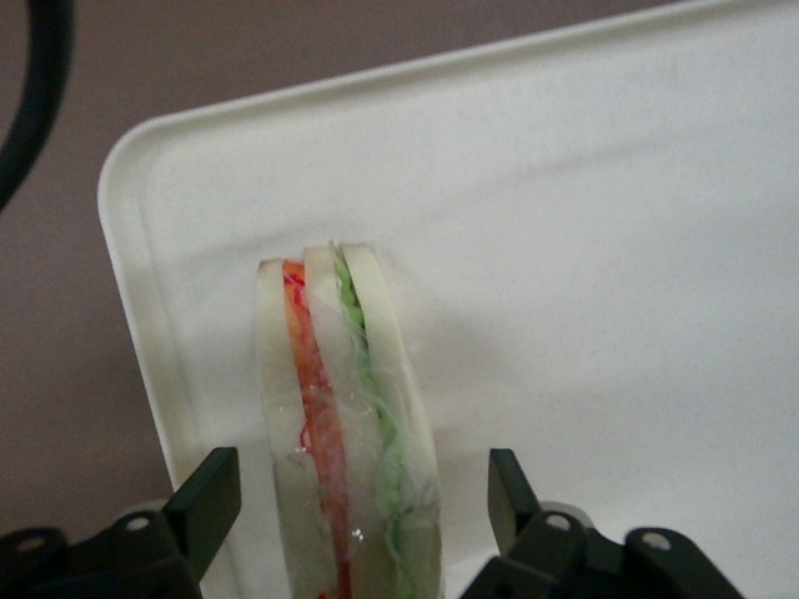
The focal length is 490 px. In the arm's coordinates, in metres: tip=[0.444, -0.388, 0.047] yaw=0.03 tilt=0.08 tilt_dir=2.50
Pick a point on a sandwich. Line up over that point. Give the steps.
Sandwich: at (345, 424)
Where the gripper would land: (366, 461)
Gap right in the picture ~ -0.003 m
Gap up in the picture ~ 0.019 m
Picture right, in the arm's axes = (cos(yaw), sin(yaw)) = (cos(0.03), sin(0.03)) = (1.000, 0.030)
Picture up, in the arm's axes = (-sin(yaw), cos(yaw)) = (-0.030, 1.000)
Move = gap right * picture right + gap up * picture up = -0.003 * (1.000, 0.030) + 0.019 * (-0.030, 1.000) = (-0.004, 0.019) m
Target = tip + move = (0.444, -0.388) + (-0.004, 0.019) = (0.440, -0.369) m
Distance to move = sqrt((-0.004)**2 + 0.019**2) = 0.019 m
Lined up before the move (within 0.02 m)? 0.019 < 0.02, so yes
